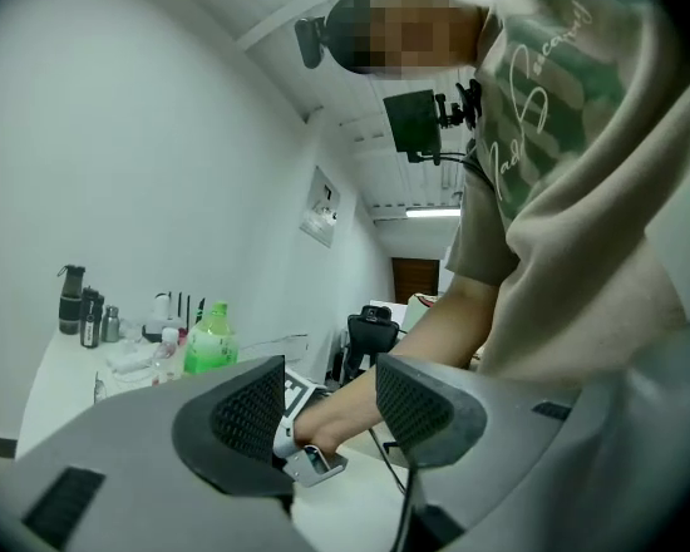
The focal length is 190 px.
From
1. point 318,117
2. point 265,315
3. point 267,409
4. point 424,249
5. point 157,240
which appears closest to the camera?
point 267,409

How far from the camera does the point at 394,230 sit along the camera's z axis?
12.957 ft

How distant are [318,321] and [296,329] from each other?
33.0 centimetres

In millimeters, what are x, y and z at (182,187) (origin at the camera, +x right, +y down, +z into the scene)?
(-896, -486, 784)

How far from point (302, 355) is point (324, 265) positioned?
0.869 m

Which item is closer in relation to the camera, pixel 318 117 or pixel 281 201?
pixel 281 201

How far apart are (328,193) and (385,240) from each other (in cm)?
240.0

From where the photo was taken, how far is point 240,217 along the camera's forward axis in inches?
46.31

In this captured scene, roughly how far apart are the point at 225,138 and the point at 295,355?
170.9 centimetres

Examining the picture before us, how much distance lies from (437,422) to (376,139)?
247.0cm

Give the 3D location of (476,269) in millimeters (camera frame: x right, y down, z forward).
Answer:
(204, -9, 268)

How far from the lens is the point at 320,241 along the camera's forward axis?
5.888 ft

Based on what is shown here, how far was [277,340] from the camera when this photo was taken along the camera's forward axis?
1.272m

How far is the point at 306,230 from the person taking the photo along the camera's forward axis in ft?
5.195

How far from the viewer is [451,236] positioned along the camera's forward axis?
141.70 inches

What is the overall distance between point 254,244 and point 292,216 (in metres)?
0.366

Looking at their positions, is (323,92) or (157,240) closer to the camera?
(157,240)

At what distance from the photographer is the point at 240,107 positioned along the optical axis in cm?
102.4

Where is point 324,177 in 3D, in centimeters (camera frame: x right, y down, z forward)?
(-20.4, -101.4, 180.8)

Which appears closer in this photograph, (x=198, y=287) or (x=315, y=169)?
(x=198, y=287)

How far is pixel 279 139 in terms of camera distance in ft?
4.770

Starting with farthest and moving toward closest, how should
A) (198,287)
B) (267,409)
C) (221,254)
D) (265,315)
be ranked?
1. (265,315)
2. (221,254)
3. (198,287)
4. (267,409)

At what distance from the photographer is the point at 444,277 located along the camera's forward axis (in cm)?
475.7
